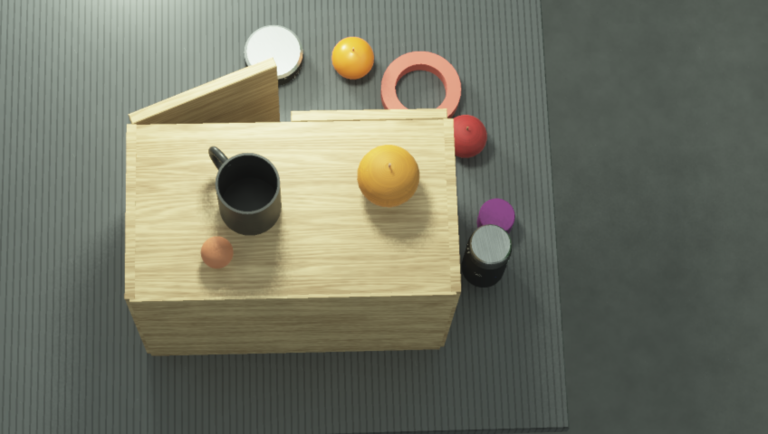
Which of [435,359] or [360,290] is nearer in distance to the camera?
[360,290]

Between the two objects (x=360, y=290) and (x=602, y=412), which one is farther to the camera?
(x=602, y=412)

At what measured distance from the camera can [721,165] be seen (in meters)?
3.496

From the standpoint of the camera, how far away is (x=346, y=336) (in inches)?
93.56

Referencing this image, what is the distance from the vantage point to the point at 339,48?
2.543 m

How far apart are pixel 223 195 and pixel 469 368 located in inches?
18.81

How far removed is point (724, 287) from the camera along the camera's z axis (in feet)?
11.226

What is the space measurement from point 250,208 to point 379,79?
0.462 metres

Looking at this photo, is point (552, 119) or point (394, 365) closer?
point (394, 365)

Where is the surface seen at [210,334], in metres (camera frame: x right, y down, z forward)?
(-0.230, 0.155, 2.336)

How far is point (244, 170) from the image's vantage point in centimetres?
217.8

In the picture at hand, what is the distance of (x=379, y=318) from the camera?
2284mm

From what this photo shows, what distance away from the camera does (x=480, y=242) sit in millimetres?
2388

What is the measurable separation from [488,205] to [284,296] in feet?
1.437

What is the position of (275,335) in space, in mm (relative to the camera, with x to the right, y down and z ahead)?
(-145, 159, 2358)

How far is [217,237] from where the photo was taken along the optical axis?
84.79 inches

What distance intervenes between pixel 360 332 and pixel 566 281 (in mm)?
1127
